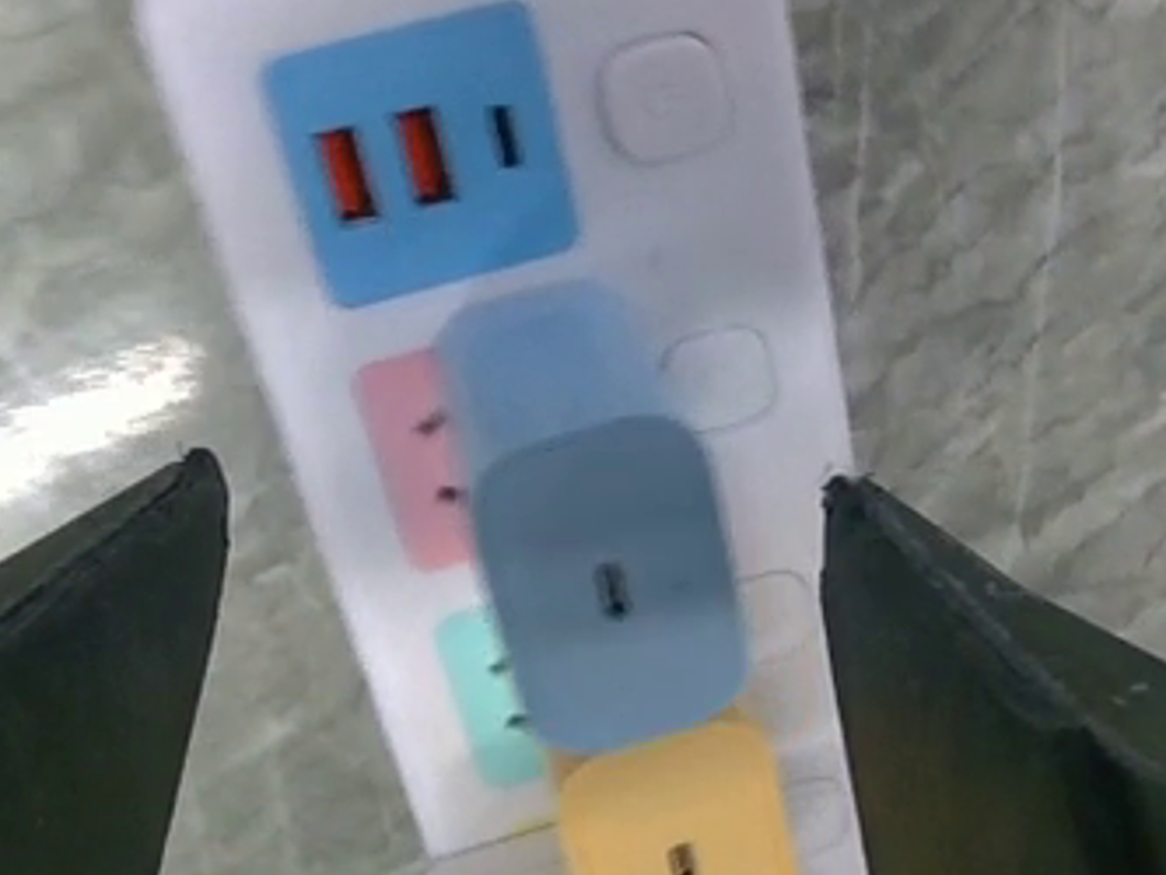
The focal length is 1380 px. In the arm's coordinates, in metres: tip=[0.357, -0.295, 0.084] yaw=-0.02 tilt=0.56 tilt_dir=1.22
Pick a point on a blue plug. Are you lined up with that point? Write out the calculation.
Blue plug: pixel (600, 540)
Where the gripper would land: (522, 500)
Offset right in the image ≈ 0.008 m
Offset up in the image ≈ -0.005 m
Image right, in the arm's axes = (cos(yaw), sin(yaw)) = (cos(-0.02), sin(-0.02)) = (1.000, -0.020)
Image up, in the arm's axes = (-sin(yaw), cos(yaw)) = (0.020, 1.000)
Move = offset right * image right + offset up * image up = 0.008 * (1.000, -0.020) + (-0.005) * (0.020, 1.000) = (0.008, -0.005) m
Goal = tip + move = (0.357, -0.295) + (0.008, -0.005) = (0.365, -0.300) m
Distance to move = sqrt(0.008^2 + (-0.005)^2) = 0.009 m
Lined up (within 0.02 m)? 0.009 < 0.02, so yes
